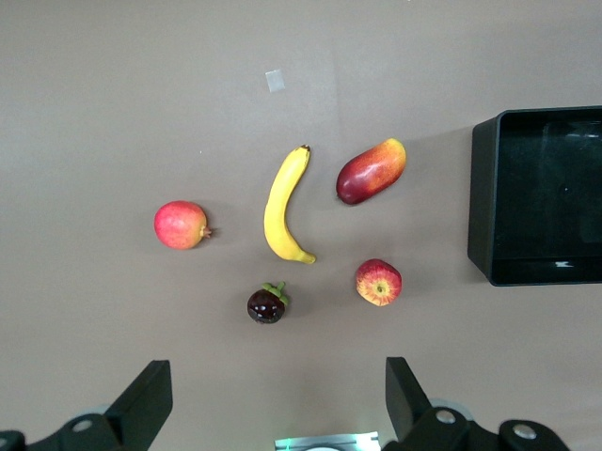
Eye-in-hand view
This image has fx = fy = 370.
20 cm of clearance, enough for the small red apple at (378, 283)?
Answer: yes
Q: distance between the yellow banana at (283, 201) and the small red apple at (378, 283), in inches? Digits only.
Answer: 8
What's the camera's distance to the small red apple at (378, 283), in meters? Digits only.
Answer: 0.56
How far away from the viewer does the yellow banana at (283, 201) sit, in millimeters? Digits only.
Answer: 571
